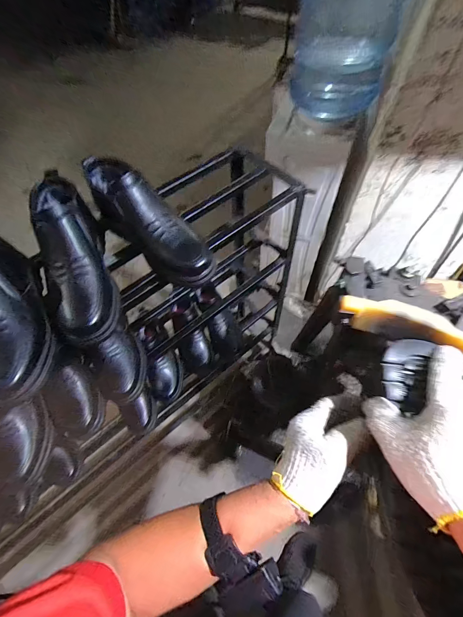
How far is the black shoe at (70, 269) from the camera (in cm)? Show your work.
Opposite edges: (51, 171), (94, 343)
Physical span across the view ~ 29.8 cm
Apparent span = sqrt((94 - 51)**2 + (343 - 171)**2) = 177 px
Focal length ~ 290 px
Depth = focal length * physical span / apparent span = 290 * 29.8 / 177 = 48.8 cm
